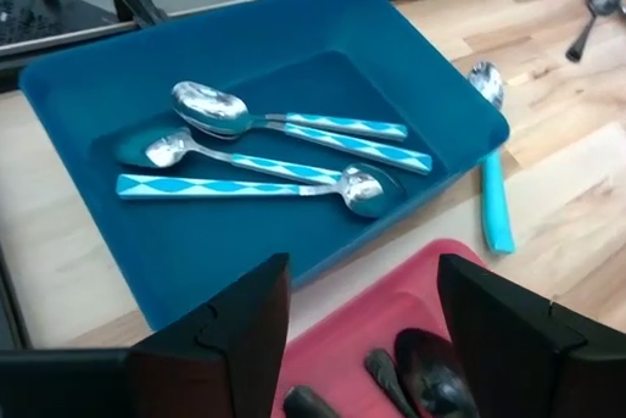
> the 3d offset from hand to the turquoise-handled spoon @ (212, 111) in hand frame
left: 9 cm, up: 2 cm and forward: 19 cm
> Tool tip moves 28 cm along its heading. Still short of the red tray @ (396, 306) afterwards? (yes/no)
no
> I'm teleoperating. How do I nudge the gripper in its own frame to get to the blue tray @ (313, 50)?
left: 3 cm, up: 6 cm and forward: 28 cm
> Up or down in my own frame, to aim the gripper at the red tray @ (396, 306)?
down
